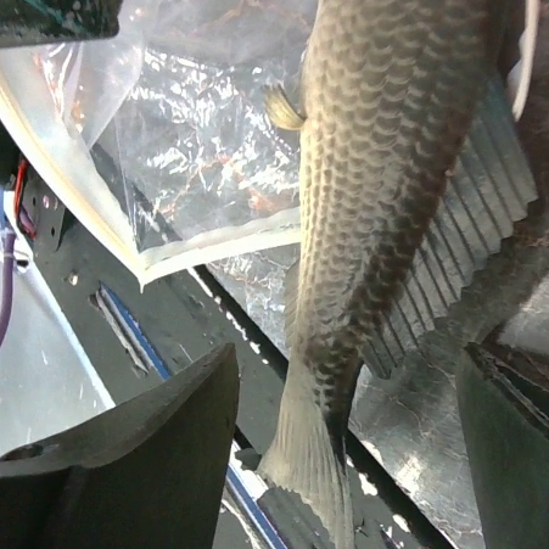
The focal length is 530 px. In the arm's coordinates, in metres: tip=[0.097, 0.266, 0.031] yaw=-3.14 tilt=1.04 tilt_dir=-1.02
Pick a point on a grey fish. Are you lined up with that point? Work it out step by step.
Grey fish: at (403, 122)
Spot straight below the gripper: (347, 353)
Error right in the picture ~ 0.030 m
Error up in the picture ~ 0.056 m
Picture right, in the arm's axes = (cos(yaw), sin(yaw)) = (cos(-3.14), sin(-3.14)) = (-1.000, -0.002)
Picture up, in the arm's axes = (-sin(yaw), cos(yaw)) = (0.002, -1.000)
Move = error right * picture right + error up * picture up = 0.030 * (-1.000, -0.002) + 0.056 * (0.002, -1.000) = (-0.030, -0.056) m
New position = tip + move = (0.097, 0.266) + (-0.030, -0.056) = (0.067, 0.210) m
Length of the move = sqrt((-0.030)**2 + (-0.056)**2) = 0.064 m
Lined up (within 0.02 m)? 0.064 >= 0.02, so no
